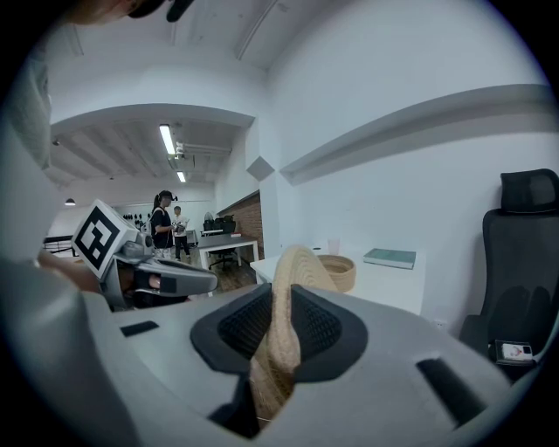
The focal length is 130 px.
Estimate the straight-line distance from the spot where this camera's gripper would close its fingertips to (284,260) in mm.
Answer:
29

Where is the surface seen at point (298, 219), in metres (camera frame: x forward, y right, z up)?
(1.291, 0.170, 0.001)

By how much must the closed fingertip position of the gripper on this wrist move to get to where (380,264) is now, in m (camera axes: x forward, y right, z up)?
(0.437, 0.499, -0.172)

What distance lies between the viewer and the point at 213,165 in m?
4.25

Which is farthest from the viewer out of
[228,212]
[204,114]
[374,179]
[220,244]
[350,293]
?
[228,212]

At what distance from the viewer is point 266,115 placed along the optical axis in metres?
1.19

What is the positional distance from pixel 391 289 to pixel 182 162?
4843mm

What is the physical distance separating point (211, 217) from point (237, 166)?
339.9 cm

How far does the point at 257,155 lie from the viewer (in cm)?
119.7

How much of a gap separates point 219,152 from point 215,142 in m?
0.31

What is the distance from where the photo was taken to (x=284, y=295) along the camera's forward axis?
4.10 inches

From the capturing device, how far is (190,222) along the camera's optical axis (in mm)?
4923

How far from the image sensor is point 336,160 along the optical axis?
2.833 ft

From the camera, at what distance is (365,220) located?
74.4 cm

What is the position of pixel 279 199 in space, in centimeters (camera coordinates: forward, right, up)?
(123.3, -1.9, 19.1)

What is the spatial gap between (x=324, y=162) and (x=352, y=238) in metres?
0.61

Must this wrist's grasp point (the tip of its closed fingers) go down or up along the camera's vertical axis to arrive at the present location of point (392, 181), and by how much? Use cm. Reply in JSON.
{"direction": "up", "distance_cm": 26.5}

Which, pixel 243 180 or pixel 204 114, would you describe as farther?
pixel 243 180

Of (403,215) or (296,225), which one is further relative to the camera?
(296,225)

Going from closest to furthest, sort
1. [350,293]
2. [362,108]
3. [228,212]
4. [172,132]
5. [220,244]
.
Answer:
[350,293]
[362,108]
[220,244]
[172,132]
[228,212]

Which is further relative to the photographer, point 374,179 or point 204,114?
point 204,114

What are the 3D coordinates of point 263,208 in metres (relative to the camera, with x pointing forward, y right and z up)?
(1.512, -0.206, 0.133)

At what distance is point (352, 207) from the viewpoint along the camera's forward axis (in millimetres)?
812

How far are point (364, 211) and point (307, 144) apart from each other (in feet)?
2.04

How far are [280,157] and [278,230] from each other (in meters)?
0.70

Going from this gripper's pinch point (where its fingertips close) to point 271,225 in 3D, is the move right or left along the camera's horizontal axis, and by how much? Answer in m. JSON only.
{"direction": "left", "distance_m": 0.097}

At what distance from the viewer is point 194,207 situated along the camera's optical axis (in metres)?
5.00
